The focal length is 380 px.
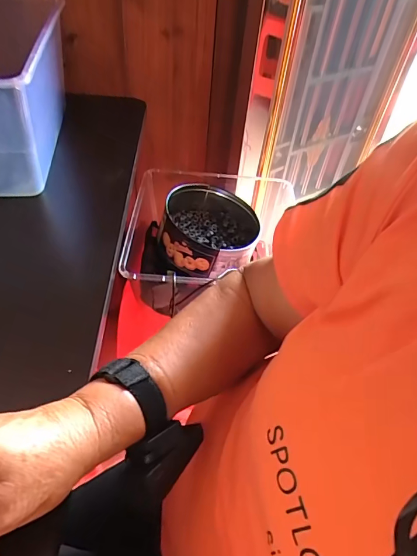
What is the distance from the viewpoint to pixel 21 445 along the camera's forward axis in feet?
0.68

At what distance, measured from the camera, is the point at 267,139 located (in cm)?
95.8

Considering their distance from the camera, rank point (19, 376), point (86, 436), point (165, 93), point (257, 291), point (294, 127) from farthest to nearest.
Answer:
point (294, 127)
point (165, 93)
point (19, 376)
point (257, 291)
point (86, 436)

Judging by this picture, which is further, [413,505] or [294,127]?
[294,127]

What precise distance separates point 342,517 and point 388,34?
0.90 meters

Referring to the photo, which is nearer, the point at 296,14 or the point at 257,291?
the point at 257,291

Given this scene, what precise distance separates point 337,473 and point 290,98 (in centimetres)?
75.3

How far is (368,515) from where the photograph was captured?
16.5cm

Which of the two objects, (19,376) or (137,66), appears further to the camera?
(137,66)

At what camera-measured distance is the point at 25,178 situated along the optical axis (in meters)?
0.45

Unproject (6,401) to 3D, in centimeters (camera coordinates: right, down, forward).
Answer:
(-29.4, 18.0, 55.8)

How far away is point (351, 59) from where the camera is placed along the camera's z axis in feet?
2.57

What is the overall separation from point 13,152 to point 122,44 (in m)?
0.38

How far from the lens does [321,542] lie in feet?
0.57

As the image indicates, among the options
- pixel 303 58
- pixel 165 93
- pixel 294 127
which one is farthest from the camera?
pixel 294 127

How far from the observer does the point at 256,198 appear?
31.64 inches

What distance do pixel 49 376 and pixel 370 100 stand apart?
910mm

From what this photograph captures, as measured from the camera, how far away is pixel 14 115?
387 millimetres

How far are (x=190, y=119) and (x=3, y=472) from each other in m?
0.74

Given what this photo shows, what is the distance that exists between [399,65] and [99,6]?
657mm

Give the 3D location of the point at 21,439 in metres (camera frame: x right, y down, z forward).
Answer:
(-0.102, 0.088, 0.209)

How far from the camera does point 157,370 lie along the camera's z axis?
286mm

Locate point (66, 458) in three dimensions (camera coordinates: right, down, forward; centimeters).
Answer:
(-8.2, 10.4, 22.1)
